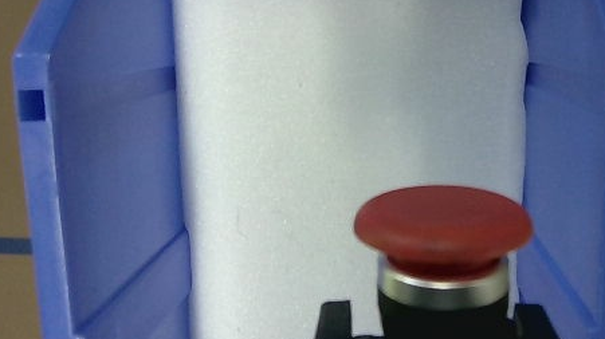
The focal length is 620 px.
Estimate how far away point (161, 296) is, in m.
0.284
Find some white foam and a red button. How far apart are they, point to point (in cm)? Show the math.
White foam: pixel (342, 79), depth ~ 30.6 cm
Red button: pixel (435, 232), depth ~ 12.4 cm
Gap across the image ~ 5.3 cm
Depth gap = 30.6 - 12.4 = 18.2 cm
Straight-line distance = sqrt(gap across the image**2 + depth gap**2) = sqrt(5.3**2 + 18.2**2) = 19.0 cm
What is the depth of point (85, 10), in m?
0.224
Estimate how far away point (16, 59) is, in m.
0.199
